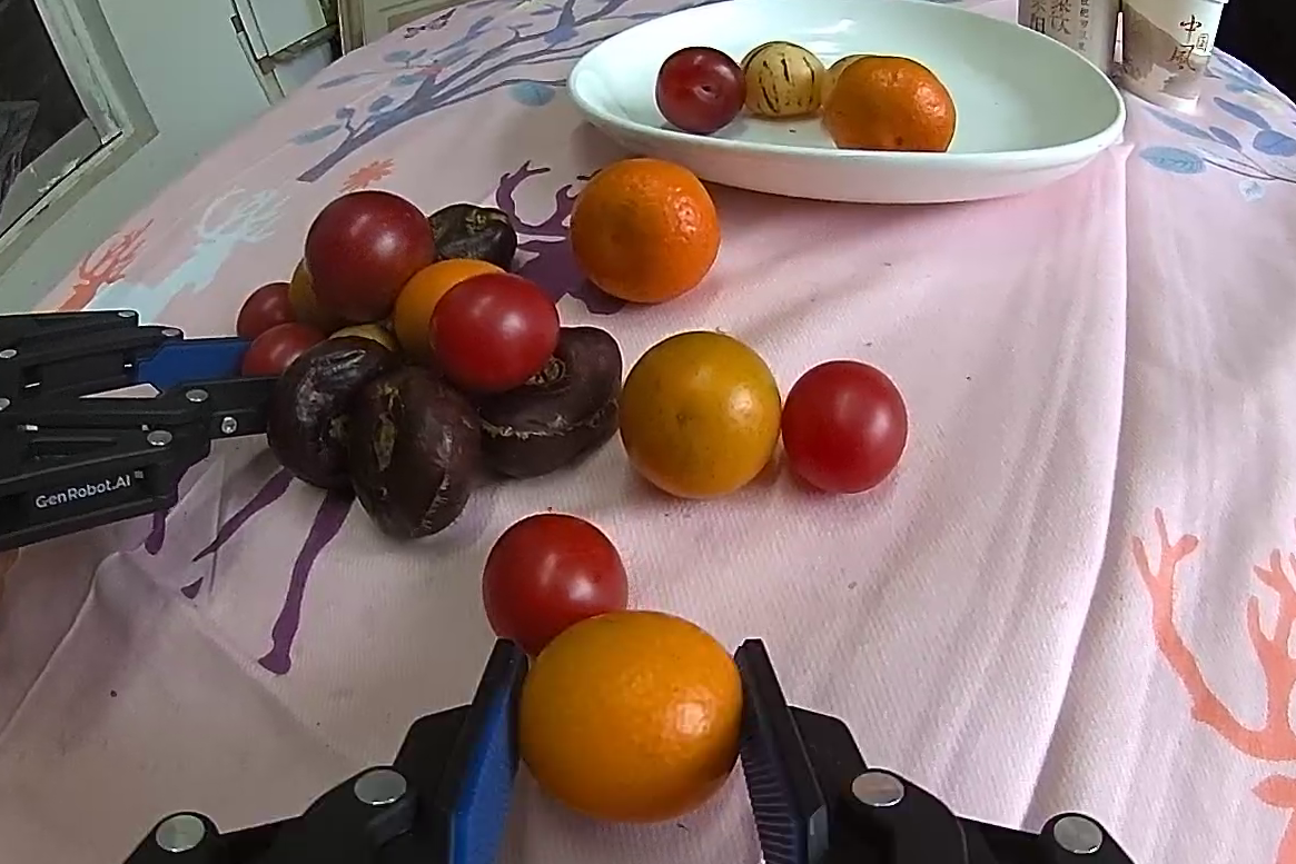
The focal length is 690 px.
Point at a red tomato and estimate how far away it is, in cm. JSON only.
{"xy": [556, 569], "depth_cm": 12.6}
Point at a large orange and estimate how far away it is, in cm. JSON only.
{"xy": [630, 699], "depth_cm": 9.5}
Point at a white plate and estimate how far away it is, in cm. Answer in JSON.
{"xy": [1031, 112], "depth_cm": 24.9}
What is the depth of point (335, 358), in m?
0.163
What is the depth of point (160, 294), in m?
0.302
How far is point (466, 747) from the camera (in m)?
0.085
